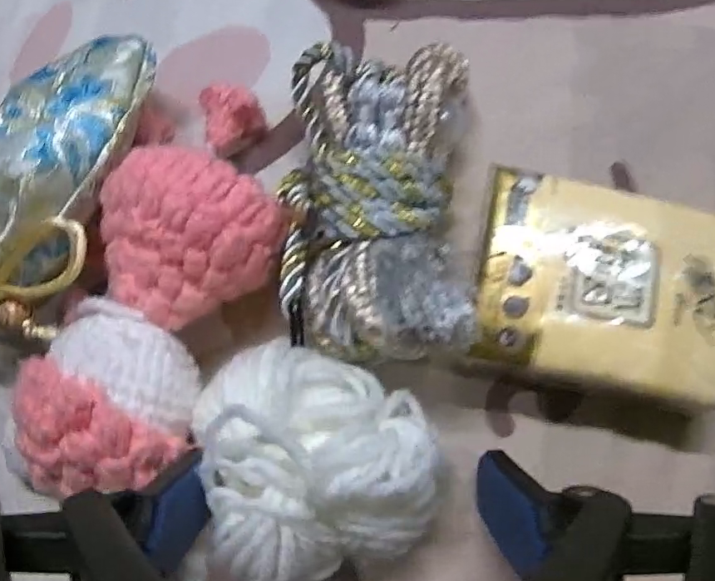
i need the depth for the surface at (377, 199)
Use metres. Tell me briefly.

0.161 m, roughly.

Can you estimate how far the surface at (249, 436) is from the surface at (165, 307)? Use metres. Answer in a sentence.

They're about 0.052 m apart.

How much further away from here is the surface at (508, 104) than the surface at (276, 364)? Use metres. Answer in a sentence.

The surface at (508, 104) sits 0.060 m further back.

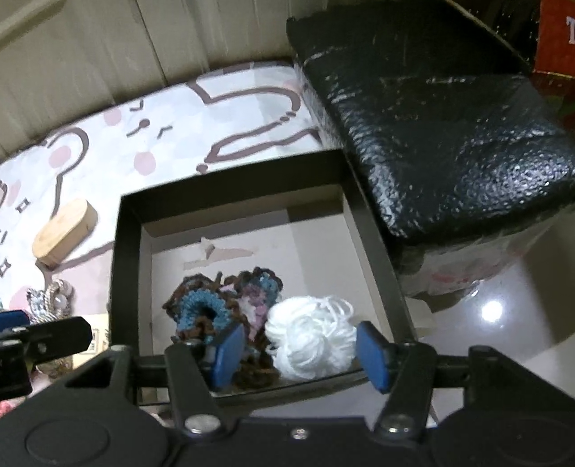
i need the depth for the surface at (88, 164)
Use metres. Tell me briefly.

0.394 m, roughly.

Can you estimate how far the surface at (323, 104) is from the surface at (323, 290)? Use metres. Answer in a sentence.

They're about 0.173 m apart.

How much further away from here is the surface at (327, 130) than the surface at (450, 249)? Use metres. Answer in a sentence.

The surface at (327, 130) sits 0.084 m further back.

